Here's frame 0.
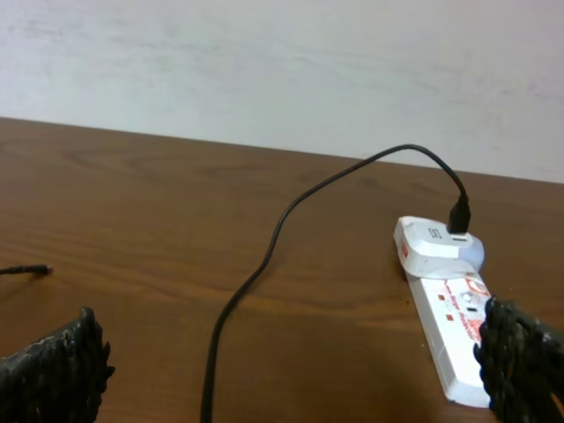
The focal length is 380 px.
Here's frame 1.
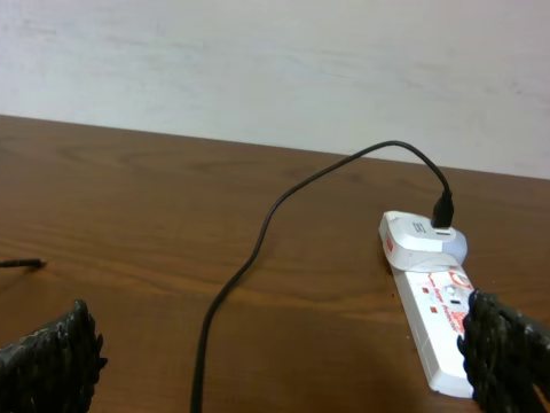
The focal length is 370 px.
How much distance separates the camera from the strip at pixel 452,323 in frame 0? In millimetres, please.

Maybe 302 millimetres.

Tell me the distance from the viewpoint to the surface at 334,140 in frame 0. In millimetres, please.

It's about 610 millimetres away.

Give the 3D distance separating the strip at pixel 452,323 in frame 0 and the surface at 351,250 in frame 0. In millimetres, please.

Around 129 millimetres.

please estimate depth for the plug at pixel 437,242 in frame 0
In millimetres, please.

341 millimetres.

